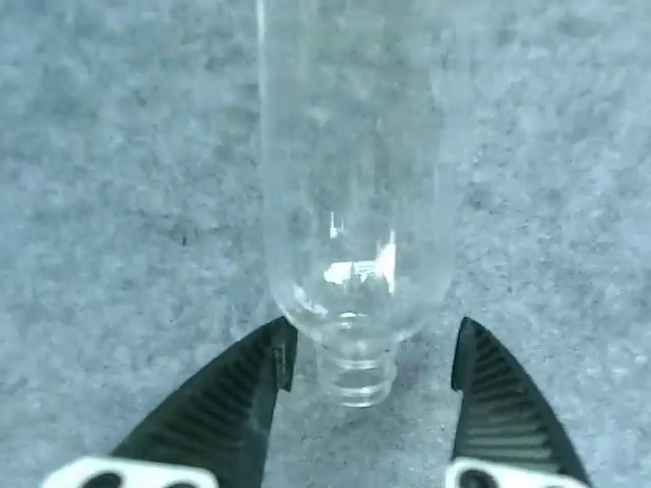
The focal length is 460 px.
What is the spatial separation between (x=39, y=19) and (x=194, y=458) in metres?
0.104

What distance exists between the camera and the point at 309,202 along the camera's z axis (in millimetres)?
122

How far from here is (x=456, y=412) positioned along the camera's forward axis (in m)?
0.141

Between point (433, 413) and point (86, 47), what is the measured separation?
0.136 m

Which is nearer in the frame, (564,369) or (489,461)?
(489,461)

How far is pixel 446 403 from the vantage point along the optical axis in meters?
0.140

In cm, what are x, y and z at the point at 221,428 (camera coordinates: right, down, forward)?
(-2.2, 3.5, 8.6)

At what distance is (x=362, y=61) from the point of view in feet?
0.371

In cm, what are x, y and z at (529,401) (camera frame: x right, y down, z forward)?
(3.8, 3.1, 9.2)

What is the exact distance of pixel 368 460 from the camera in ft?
0.472

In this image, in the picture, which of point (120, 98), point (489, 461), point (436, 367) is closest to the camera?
point (489, 461)

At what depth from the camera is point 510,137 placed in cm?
12.0

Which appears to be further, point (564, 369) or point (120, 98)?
point (564, 369)

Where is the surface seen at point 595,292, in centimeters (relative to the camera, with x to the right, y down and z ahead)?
(7.4, 1.4, 13.2)

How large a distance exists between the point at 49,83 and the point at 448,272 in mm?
112

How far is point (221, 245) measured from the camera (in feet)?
0.405

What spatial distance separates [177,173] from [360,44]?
5.6 centimetres

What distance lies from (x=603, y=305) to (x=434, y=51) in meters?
0.086

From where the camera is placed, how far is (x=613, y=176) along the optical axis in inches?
4.87

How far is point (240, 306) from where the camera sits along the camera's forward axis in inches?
5.05

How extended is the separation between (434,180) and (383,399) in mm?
66

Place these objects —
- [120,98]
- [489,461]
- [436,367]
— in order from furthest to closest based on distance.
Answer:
1. [436,367]
2. [120,98]
3. [489,461]
